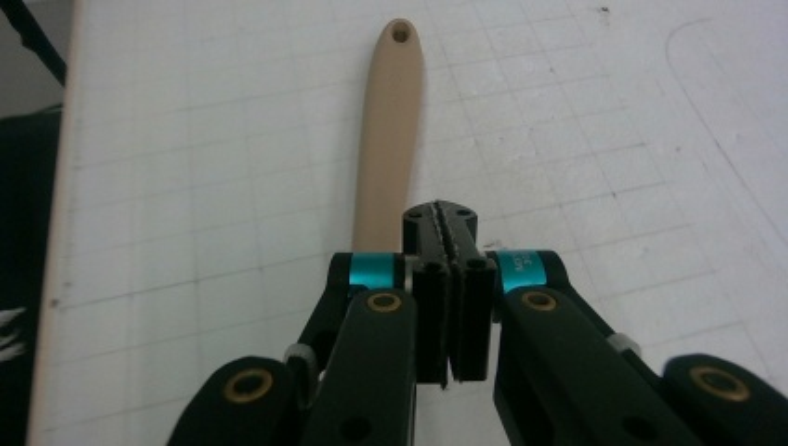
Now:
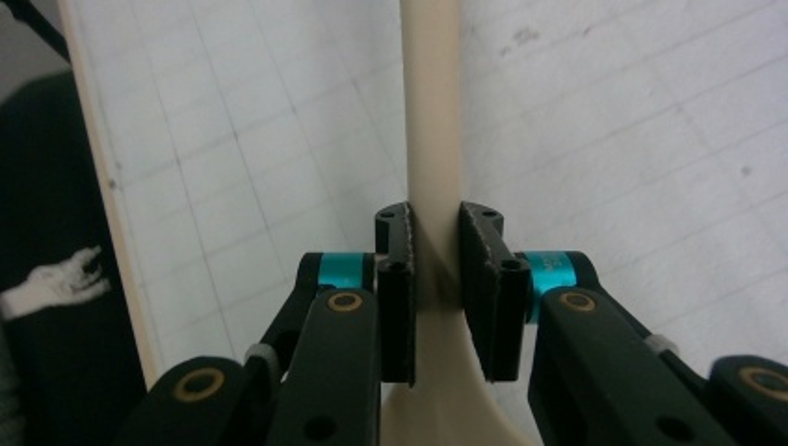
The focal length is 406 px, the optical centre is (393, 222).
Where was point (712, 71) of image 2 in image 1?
[656, 325]
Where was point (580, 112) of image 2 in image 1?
hidden
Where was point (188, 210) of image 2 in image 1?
[125, 353]
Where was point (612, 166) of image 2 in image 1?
hidden
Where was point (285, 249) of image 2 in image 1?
hidden
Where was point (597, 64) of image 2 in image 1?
hidden
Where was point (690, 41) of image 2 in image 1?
[640, 290]
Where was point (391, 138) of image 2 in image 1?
hidden
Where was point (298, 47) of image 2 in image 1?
[281, 204]
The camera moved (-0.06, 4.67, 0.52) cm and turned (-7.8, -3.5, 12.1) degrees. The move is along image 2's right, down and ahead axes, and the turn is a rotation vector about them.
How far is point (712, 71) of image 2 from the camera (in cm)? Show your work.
Same point in image 1: (656, 325)
Lens distortion: small
Corrected for the turn = (656, 325) rotated by (7.8, 3.5, -12.1) degrees = (699, 210)
Disparity in y = 210 - 71 = 139 px
Pixels from centre = 210 - 222 = -12 px
Depth = (focal length * move down - pixels from centre * move ahead) / disparity = (406 * 4.67 - (-12) * 0.52) / 139 = (1896.02 - (-6.24)) / 139 = 1902.26 / 139 = 13.7 cm
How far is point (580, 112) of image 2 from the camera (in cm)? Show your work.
Same point in image 1: hidden, so can't triangulate
Estimated depth ≈ 13.5 cm
